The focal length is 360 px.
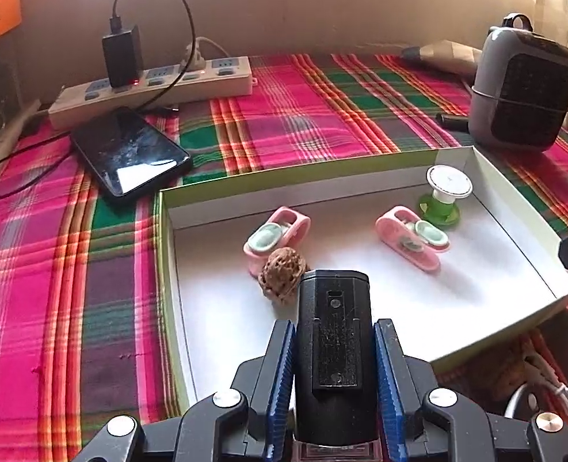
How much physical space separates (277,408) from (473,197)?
256mm

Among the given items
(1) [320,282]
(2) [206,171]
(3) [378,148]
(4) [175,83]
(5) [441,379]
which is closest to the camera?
(1) [320,282]

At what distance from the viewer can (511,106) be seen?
0.280m

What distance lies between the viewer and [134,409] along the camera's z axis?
15.4 cm

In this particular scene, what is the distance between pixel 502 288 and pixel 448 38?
0.556m

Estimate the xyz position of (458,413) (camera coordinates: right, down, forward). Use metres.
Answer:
(0.038, 0.042, 0.066)

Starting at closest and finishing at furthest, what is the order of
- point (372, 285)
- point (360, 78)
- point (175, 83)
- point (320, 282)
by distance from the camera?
1. point (320, 282)
2. point (372, 285)
3. point (175, 83)
4. point (360, 78)

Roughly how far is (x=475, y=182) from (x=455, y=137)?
103 mm

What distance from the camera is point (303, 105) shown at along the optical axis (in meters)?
0.376

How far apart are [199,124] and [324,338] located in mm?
287

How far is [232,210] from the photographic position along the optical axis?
0.782 ft

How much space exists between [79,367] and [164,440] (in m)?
0.138

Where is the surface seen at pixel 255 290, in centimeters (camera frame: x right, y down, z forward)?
(-1.7, 3.4, 20.4)

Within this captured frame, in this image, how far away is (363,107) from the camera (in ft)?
1.243

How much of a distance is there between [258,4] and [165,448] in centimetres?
55.9

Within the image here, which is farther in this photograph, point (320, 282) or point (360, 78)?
point (360, 78)

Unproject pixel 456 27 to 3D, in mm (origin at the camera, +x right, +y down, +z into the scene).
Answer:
(310, -390, 533)

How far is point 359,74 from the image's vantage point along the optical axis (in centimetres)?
46.0

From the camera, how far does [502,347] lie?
0.159 meters

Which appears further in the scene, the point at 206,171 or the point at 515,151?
the point at 515,151

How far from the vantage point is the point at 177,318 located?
0.175 metres

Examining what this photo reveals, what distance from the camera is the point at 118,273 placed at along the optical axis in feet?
0.705

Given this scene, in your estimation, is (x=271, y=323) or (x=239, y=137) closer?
(x=271, y=323)
